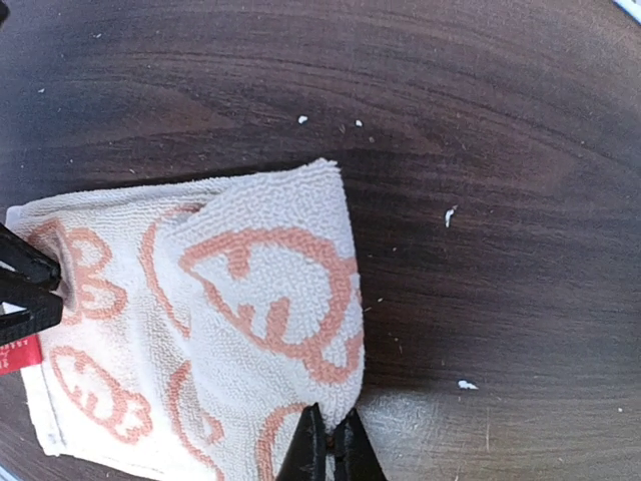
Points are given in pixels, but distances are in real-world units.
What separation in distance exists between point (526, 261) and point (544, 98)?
0.235 ft

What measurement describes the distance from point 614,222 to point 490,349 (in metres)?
0.084

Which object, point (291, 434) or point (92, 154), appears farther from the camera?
point (92, 154)

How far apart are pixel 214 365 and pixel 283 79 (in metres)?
0.111

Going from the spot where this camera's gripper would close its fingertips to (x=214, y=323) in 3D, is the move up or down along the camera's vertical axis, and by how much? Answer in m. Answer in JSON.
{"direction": "up", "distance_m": 0.027}

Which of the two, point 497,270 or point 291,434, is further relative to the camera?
point 497,270

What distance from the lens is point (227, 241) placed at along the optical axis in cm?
10.3

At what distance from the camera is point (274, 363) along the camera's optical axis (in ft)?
0.321

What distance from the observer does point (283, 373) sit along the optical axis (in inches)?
3.79

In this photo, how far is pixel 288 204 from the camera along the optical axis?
9.9cm

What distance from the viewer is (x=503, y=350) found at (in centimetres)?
12.1

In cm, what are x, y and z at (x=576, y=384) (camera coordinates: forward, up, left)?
(11.8, -6.8, -11.7)

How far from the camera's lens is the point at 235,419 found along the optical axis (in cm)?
10.5

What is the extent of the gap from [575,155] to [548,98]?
0.028 meters

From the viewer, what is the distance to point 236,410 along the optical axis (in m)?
0.105

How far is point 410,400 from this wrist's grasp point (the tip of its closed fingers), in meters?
0.047

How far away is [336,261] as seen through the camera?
9.5cm

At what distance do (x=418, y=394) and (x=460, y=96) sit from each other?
121 millimetres

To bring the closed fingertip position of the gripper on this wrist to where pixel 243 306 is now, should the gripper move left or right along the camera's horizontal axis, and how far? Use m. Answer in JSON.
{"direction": "left", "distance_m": 0.027}

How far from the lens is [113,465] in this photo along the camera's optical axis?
122 millimetres

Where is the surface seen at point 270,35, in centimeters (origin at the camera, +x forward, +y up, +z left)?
(12.6, 8.7, 2.3)

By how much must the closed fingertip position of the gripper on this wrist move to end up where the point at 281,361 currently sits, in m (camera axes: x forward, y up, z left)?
(0.005, 0.018, 0.015)

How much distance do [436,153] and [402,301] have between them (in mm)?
57

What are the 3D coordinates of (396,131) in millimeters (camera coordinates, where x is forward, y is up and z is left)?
(123, 41, -27)
